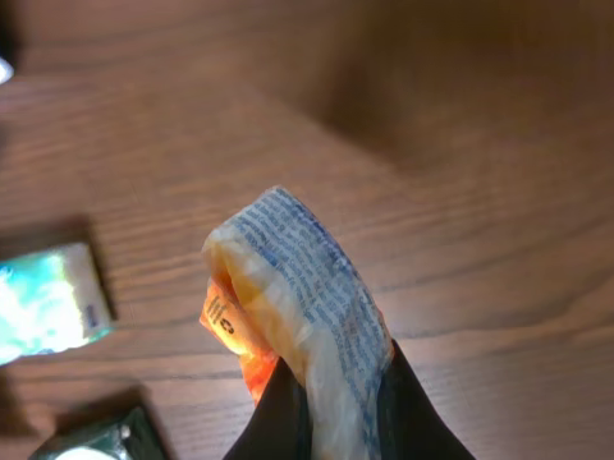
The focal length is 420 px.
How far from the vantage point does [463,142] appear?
20.7 centimetres

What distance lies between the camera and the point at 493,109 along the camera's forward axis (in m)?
0.203

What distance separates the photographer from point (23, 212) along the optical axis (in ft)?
0.807

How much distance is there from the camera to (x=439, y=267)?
0.216 m

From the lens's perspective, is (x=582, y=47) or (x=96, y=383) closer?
(x=582, y=47)

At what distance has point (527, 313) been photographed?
0.212 m

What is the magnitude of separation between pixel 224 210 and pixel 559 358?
0.644 ft

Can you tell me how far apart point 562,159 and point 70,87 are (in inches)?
10.35

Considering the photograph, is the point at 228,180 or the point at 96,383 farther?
the point at 96,383

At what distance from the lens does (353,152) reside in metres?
0.216

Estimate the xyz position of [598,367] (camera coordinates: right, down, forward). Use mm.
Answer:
(154, 73, 210)

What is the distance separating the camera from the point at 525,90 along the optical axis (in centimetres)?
20.0

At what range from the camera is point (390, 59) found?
20.7cm

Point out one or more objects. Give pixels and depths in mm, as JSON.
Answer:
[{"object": "orange-and-white snack packet", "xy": [289, 288], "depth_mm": 80}]

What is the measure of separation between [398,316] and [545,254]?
0.083 m

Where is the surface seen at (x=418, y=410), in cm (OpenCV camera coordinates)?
(1.7, 2.7, 6.1)

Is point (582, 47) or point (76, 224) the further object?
point (76, 224)

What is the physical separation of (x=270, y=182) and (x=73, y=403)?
0.181 m
